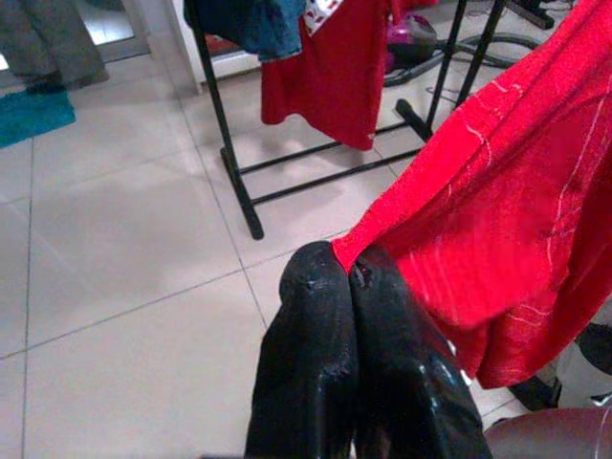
Q1. Tell me the distance from the viewpoint to the spot at x=19, y=211. [mm]
A1. About 1122 millimetres.

Q2. Let me check the distance from the spot at x=369, y=164 to the spot at x=168, y=430. [mm]
A2. About 874 millimetres.

Q3. How far away does the spot at x=259, y=260 sit from the point where this was shot? [mm]
A3. About 1012 millimetres.

Q4. dist the spot at x=558, y=224 to the spot at x=19, y=211? [mm]
A4. About 1355 millimetres.

Q5. I need to know if the spot at x=508, y=99 is closer than 52 millimetres to the camera.
A5. No.

Q6. Can you tell how far the spot at x=175, y=310 is from the camera? [mm]
A6. About 942 millimetres.

Q7. How far is the spot at x=558, y=224 from me, looking through this camera? [mm]
A7. About 149 millimetres.

Q8. Distance between the spot at x=259, y=260 and the spot at x=508, y=99 please
[mm]
A8. About 950 millimetres.

